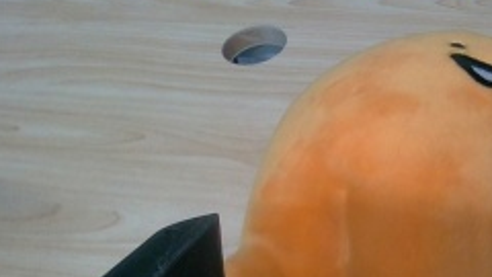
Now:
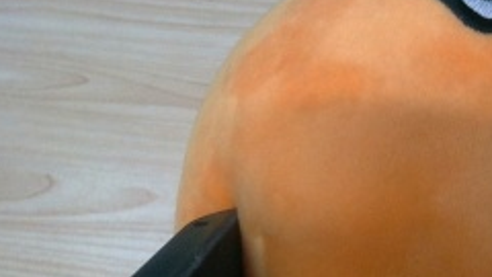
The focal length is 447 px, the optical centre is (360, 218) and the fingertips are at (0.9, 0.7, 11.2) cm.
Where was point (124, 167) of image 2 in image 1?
[175, 205]
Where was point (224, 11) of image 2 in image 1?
[252, 79]
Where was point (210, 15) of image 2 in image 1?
[241, 83]
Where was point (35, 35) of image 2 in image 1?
[102, 101]
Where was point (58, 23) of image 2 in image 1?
[119, 91]
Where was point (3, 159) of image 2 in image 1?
[79, 199]
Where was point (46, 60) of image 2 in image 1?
[110, 121]
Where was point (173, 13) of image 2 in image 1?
[211, 82]
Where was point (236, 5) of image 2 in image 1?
[262, 74]
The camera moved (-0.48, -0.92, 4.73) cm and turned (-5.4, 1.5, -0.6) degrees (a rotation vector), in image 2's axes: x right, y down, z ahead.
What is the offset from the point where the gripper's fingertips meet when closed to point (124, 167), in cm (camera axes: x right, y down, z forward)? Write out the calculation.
Match in image 1: (175, 205)
Lens distortion: small
Corrected for the turn = (175, 205) rotated by (5.4, -1.5, 0.6) degrees = (160, 160)
Parallax in x = 160 − 124 = 36 px
Pixels from centre = 160 − 360 = -200 px
Depth = (focal length × move right − pixels from centre × move ahead) / parallax = (447 × (-0.48) − (-200) × 4.73) / 36 = (-214.56 − (-946)) / 36 = 731.44 / 36 = 20.3 cm
Right of the camera = (x − centre x) × depth / focal length = (124 − 360) × 20.3 / 447 = -10.7 cm
Down from the camera = (y − centre y) × depth / focal length = (167 − 218) × 20.3 / 447 = -2.3 cm
Offset = (right, down, depth) − fingertips = (-10.7, -2.3, 20.3) − (0.9, 0.7, 11.2) = (-11.6, -3.0, 9.1) cm
If I closed now, would that point be between the fingertips? no
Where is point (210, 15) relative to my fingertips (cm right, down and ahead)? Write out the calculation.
Match in image 1: (241, 83)
Lens distortion: small
Corrected for the turn = (241, 83) rotated by (5.4, -1.5, 0.6) degrees = (226, 33)
Parallax in y = 33 − 15 = 18 px
Pixels from centre = 33 − 218 = -185 px
Depth = (focal length × move down − pixels from centre × move ahead) / parallax = (447 × (-0.92) − (-185) × 4.73) / 18 = (-411.24 − (-875.05)) / 18 = 463.81 / 18 = 25.8 cm
Right of the camera = (x − centre x) × depth / focal length = (210 − 360) × 25.8 / 447 = -8.7 cm
Down from the camera = (y − centre y) × depth / focal length = (15 − 218) × 25.8 / 447 = -11.7 cm
Offset = (right, down, depth) − fingertips = (-8.7, -11.7, 25.8) − (0.9, 0.7, 11.2) = (-9.6, -12.4, 14.6) cm
If I closed now, would that point be between the fingertips? no
